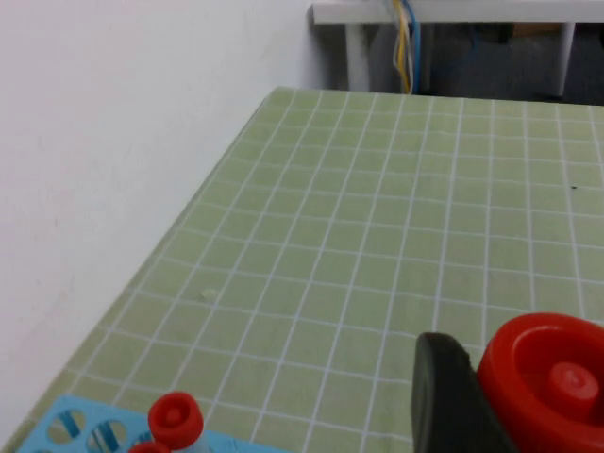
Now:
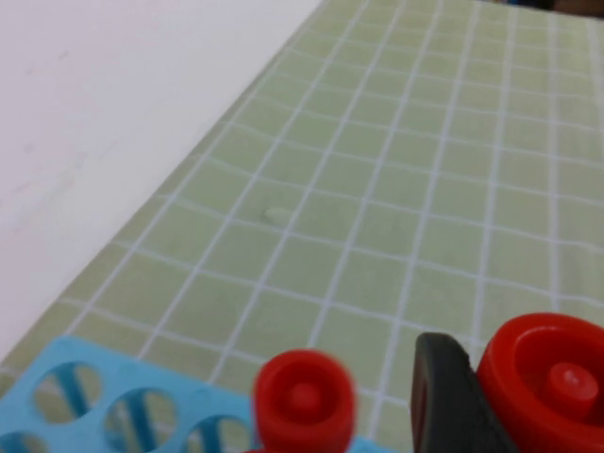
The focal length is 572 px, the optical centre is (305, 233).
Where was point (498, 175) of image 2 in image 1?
[366, 246]
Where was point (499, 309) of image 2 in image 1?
[348, 345]
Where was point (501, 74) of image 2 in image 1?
[383, 160]
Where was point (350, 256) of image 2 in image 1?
[255, 319]
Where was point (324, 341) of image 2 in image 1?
[232, 380]
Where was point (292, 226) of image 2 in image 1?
[218, 301]
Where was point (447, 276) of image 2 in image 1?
[318, 327]
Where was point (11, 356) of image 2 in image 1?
[37, 410]
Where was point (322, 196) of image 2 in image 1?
[240, 277]
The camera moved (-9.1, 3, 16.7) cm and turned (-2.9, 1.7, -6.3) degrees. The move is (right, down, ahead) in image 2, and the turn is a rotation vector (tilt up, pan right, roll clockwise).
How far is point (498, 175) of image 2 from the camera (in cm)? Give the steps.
In image 1: (366, 246)
Lens distortion: small
Without the rotation = (366, 246) rotated by (2.9, -1.7, 6.3) degrees = (349, 223)
Parallax in x = 349 − 498 = -149 px
Pixels from centre = 349 − 305 = 44 px
Depth = (focal length × move right − pixels from centre × move ahead) / parallax = (572 × (-9.1) − 44 × 16.7) / (-149) = (-5205.2 − 734.8) / (-149) = -5940 / (-149) = 39.9 cm
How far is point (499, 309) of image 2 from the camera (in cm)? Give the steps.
In image 1: (348, 345)
Lens distortion: small
Without the rotation = (348, 345) rotated by (2.9, -1.7, 6.3) degrees = (320, 318)
Parallax in x = 320 − 499 = -179 px
Pixels from centre = 320 − 305 = 15 px
Depth = (focal length × move right − pixels from centre × move ahead) / parallax = (572 × (-9.1) − 15 × 16.7) / (-179) = (-5205.2 − 250.5) / (-179) = -5455.7 / (-179) = 30.5 cm
